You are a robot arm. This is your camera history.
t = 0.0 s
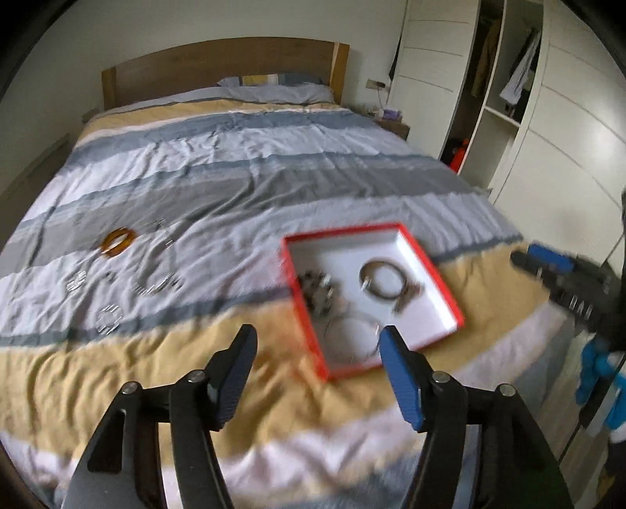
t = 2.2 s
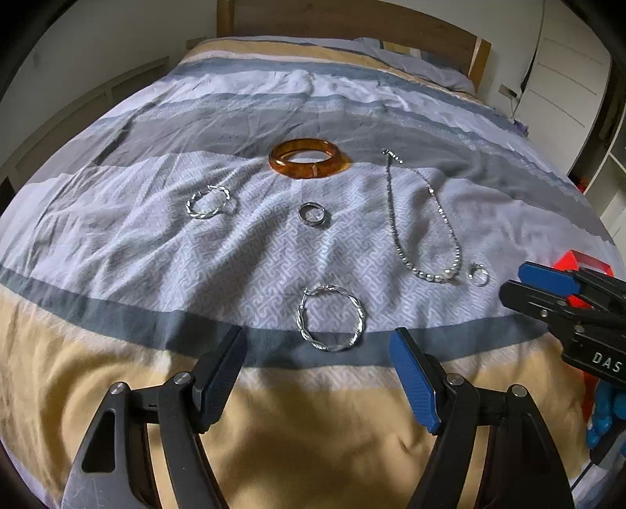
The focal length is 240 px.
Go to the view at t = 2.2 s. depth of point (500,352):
127mm.
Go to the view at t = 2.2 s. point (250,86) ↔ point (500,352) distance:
606mm.
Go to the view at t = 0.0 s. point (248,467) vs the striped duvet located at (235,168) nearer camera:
Point (248,467).
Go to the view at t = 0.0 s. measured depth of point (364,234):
385mm.
